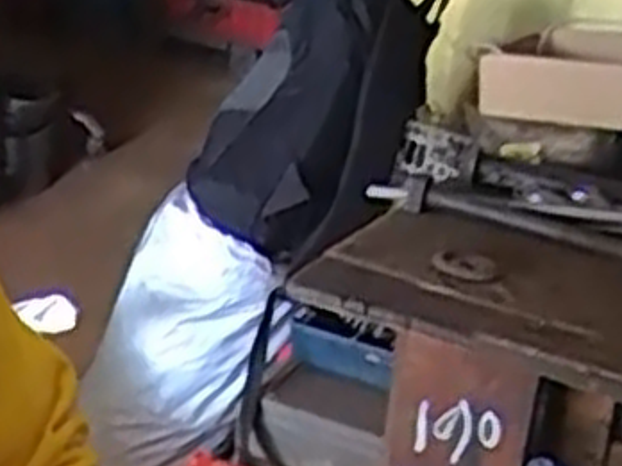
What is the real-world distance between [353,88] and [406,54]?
8.3 cm

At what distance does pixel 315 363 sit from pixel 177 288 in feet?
0.685

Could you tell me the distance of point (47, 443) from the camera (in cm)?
33.1

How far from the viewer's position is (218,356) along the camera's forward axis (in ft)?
5.397

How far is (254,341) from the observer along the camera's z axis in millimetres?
1616

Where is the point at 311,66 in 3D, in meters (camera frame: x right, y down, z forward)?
(0.001, -0.207, 1.578)

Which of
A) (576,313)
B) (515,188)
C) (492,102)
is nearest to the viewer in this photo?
(576,313)

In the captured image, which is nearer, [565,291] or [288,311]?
[565,291]

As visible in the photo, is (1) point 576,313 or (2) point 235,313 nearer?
(1) point 576,313

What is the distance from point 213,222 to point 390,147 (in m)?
0.245

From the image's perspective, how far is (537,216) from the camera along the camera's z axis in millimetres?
1210

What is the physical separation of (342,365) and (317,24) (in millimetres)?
432

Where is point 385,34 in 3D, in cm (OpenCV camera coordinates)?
(9.3, -24.9, 159.6)

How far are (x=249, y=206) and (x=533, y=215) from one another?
19.13 inches

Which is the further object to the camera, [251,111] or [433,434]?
[251,111]

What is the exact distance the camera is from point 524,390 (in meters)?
1.001

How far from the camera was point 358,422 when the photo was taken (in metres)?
1.579

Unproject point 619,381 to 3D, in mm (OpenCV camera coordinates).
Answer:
(223, 108, 921)

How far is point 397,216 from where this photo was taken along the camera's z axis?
1.235 m

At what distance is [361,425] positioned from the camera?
1.572 meters

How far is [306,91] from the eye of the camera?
5.229 feet

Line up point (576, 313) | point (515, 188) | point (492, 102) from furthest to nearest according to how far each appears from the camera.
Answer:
point (492, 102) → point (515, 188) → point (576, 313)

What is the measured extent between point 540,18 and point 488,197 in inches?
35.09
